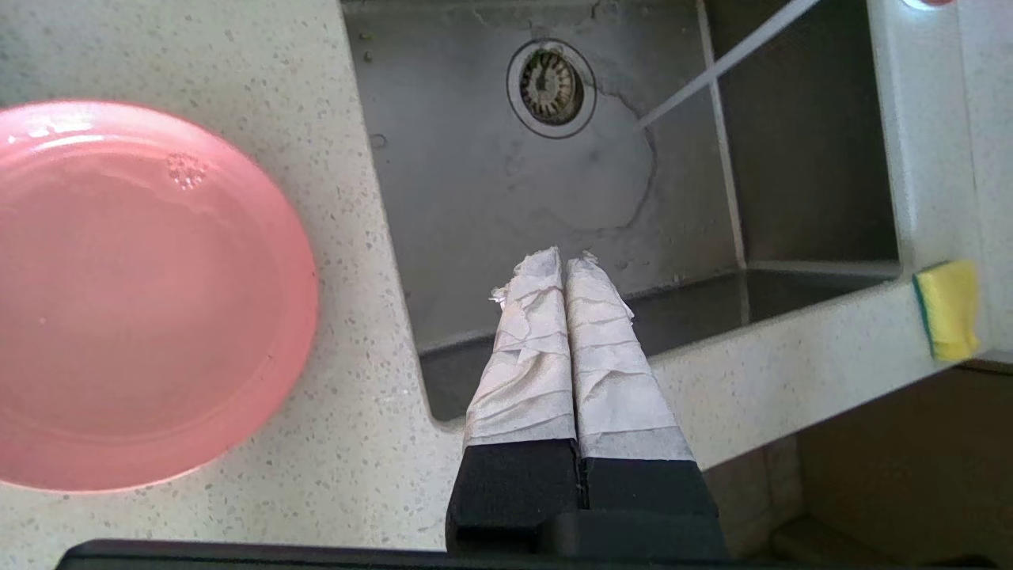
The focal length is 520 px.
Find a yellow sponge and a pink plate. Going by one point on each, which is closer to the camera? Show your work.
Yellow sponge: at (946, 309), depth ≈ 49.4 cm
Pink plate: at (134, 294), depth ≈ 28.3 cm
Depths: 28.3 < 49.4
Closer to the camera: pink plate
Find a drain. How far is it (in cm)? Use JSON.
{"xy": [551, 88], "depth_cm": 62.2}
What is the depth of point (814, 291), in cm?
51.9
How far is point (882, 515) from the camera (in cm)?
122.3
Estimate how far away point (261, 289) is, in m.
0.299
